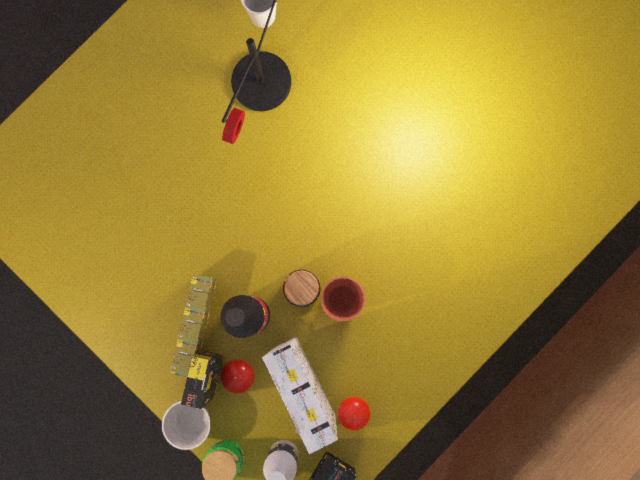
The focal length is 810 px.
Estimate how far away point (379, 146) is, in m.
1.653
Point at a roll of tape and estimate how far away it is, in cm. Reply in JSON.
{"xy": [233, 125], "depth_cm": 146.1}
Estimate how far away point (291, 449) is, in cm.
153.5
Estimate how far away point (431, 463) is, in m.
2.414
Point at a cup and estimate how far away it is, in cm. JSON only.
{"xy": [343, 298], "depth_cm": 162.5}
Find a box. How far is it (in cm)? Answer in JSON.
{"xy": [193, 323], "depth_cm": 154.4}
